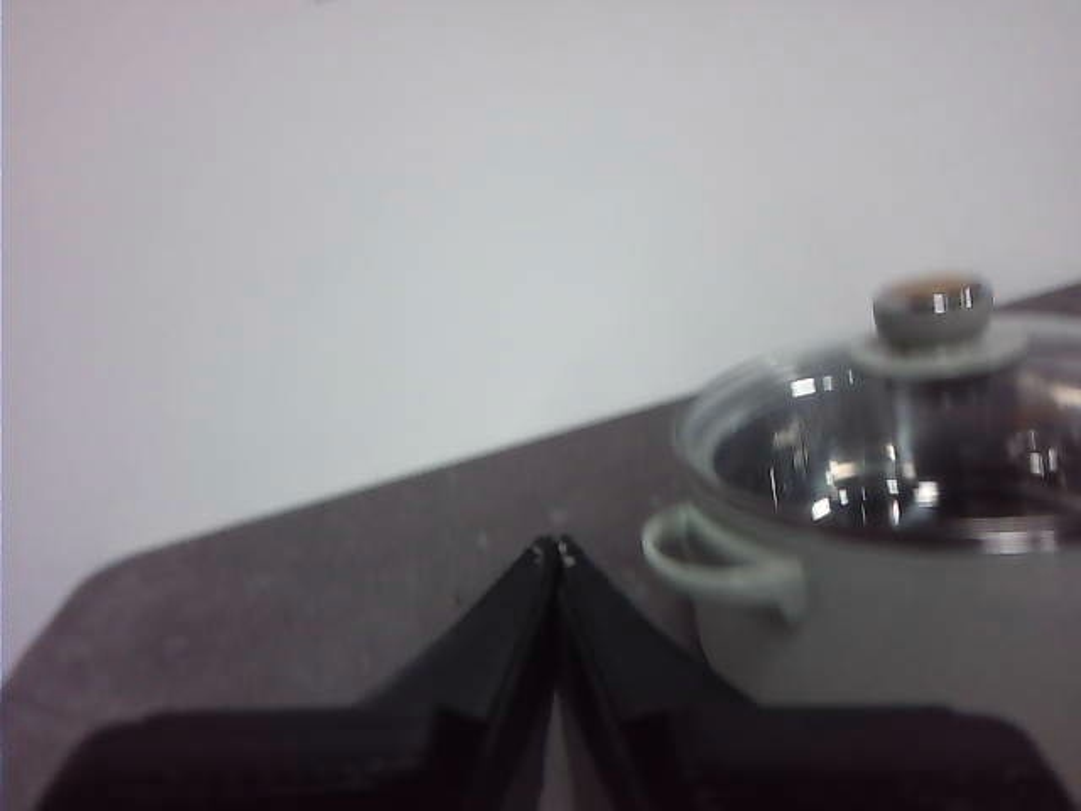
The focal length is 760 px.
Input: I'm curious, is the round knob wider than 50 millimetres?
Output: no
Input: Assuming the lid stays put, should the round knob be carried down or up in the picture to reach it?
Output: down
